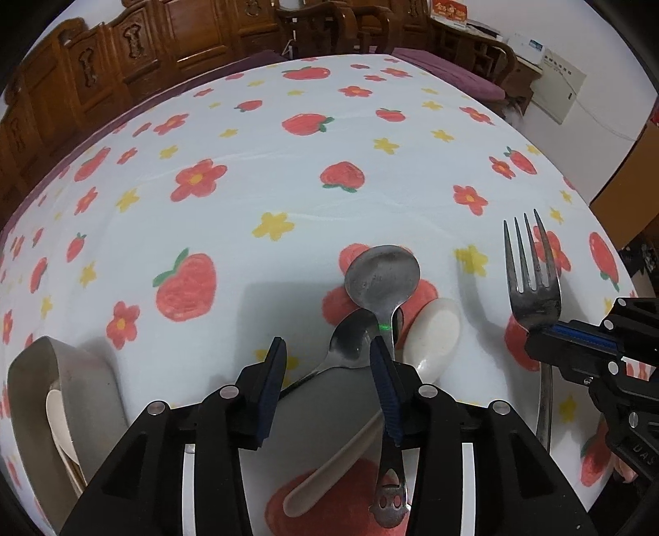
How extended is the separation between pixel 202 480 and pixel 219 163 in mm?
235

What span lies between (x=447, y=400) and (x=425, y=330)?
0.200 feet

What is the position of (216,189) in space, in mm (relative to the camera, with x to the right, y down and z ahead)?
(-94, -76, 186)

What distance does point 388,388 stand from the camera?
83 mm

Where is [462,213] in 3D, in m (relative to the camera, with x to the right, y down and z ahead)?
(0.108, -0.054, 0.179)

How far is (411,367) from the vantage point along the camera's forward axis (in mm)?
91

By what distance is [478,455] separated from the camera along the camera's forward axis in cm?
5.6

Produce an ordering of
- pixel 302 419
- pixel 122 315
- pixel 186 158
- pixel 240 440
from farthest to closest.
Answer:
pixel 186 158, pixel 122 315, pixel 302 419, pixel 240 440

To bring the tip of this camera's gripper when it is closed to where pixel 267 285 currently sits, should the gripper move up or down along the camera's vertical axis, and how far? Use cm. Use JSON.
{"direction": "up", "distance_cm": 3.2}

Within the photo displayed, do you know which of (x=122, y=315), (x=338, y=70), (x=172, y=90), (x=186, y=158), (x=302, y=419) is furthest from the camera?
(x=172, y=90)

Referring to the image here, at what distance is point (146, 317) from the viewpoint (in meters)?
0.138

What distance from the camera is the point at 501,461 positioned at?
4.2 cm

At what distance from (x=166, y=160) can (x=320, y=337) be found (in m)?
0.247

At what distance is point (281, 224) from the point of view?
0.170 m

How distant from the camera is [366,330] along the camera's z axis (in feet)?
0.430

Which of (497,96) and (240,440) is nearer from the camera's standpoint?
(240,440)

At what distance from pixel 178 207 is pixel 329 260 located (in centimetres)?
13.6

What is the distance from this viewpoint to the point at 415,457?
0.107m

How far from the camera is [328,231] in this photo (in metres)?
0.167

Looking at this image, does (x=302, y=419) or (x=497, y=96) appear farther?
(x=497, y=96)

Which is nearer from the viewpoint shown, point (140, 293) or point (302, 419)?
point (302, 419)

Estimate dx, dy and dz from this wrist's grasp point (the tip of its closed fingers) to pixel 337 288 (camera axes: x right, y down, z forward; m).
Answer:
(0.005, -0.030, 0.019)

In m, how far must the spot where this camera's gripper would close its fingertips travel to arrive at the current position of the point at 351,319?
0.019

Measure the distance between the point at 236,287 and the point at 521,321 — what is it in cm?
15.8

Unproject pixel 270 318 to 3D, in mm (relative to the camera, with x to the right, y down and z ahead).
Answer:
(-34, 22, 141)

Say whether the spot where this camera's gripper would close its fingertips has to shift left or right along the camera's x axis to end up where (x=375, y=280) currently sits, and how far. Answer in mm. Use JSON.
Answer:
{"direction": "right", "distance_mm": 26}

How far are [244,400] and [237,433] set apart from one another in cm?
1.3
